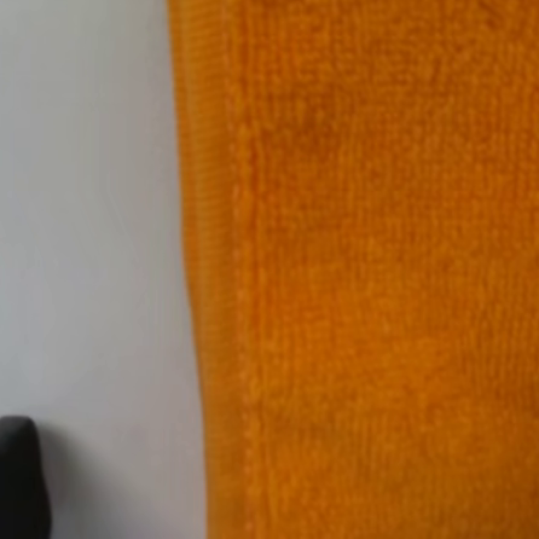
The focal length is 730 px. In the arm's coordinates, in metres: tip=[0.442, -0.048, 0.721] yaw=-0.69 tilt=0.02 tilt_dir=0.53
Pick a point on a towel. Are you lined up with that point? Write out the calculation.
Towel: at (458, 262)
Going straight down, the gripper lands at: (325, 441)
Gap right in the image ≈ 0.019 m
Gap up in the image ≈ 0.032 m
Image right, in the arm's axes = (cos(yaw), sin(yaw)) = (cos(-0.69), sin(-0.69)) = (0.771, -0.637)
Image up, in the arm's axes = (-sin(yaw), cos(yaw)) = (0.637, 0.771)
Move = gap right * image right + gap up * image up = 0.019 * (0.771, -0.637) + 0.032 * (0.637, 0.771) = (0.035, 0.013) m
Target = tip + move = (0.442, -0.048) + (0.035, 0.013) = (0.477, -0.035) m
Distance to move = sqrt(0.035^2 + 0.013^2) = 0.037 m
Lined up (within 0.02 m)? 0.037 >= 0.02, so no
